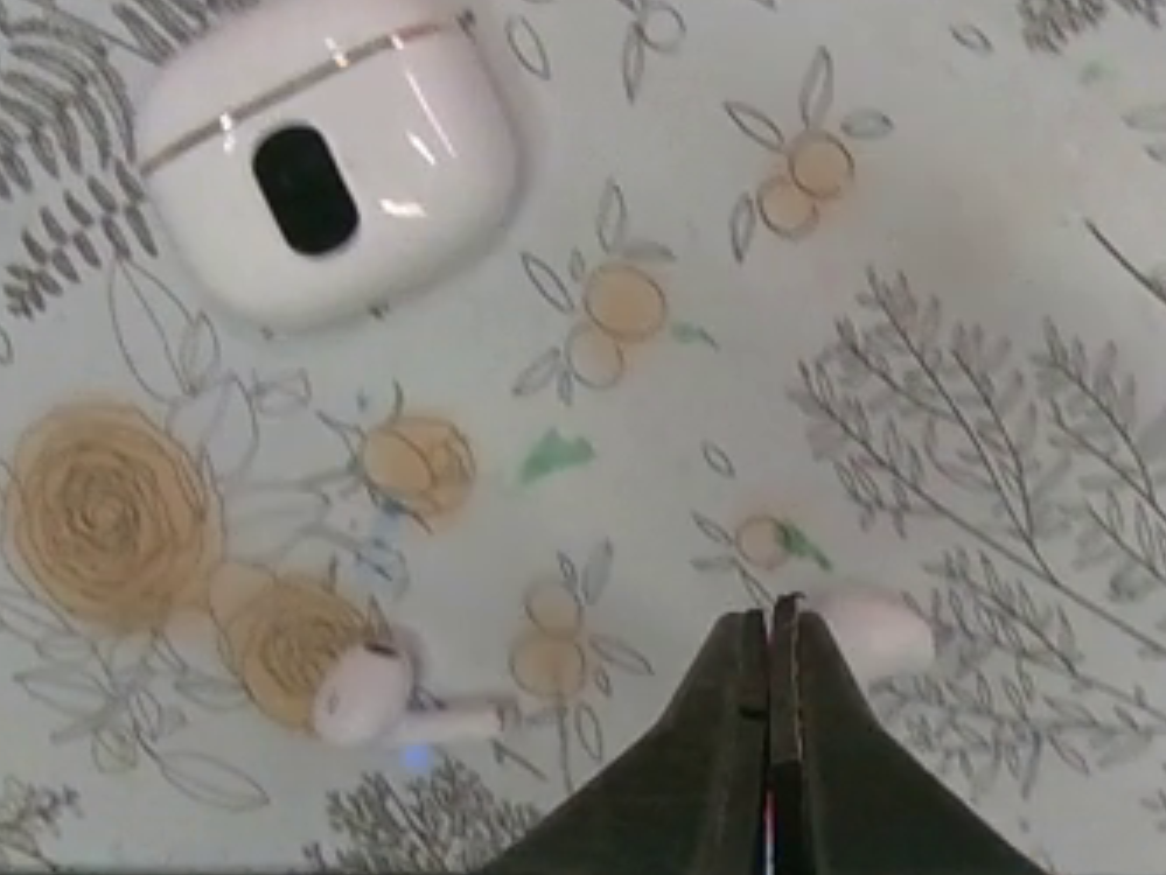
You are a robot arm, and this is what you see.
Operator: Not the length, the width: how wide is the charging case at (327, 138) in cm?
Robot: ~5.4 cm
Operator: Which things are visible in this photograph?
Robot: A white earbud case, a white earbud, another partly hidden pale object and dark gripper jaws are visible on a surface with a botanical pattern.
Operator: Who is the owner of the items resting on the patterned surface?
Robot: The photograph does not allow me to tell who owns them.
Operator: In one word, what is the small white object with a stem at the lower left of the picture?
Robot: Earbud
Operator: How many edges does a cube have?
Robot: Twelve edges
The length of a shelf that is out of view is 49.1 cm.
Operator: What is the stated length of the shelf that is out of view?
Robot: 49.1 cm
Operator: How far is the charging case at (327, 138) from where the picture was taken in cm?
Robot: ~19.1 cm
